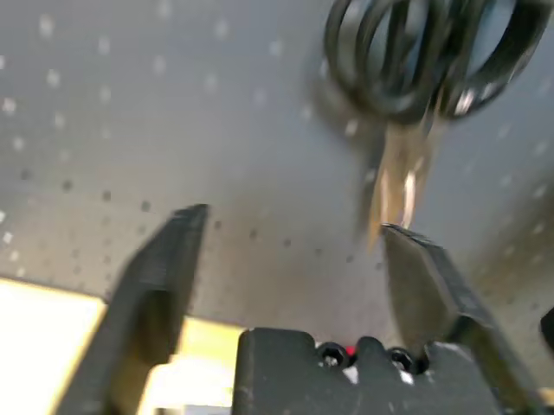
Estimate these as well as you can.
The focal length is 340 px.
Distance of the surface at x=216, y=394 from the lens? roughly 28.3 cm
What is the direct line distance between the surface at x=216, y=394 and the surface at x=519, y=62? roughly 29.5 cm
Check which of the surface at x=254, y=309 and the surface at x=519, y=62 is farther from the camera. the surface at x=254, y=309
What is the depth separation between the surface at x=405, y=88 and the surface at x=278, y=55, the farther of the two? roughly 2.6 cm
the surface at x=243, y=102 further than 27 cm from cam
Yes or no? no
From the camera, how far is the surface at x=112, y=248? roughly 24.8 cm
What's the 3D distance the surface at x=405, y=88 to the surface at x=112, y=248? roughly 21.9 cm
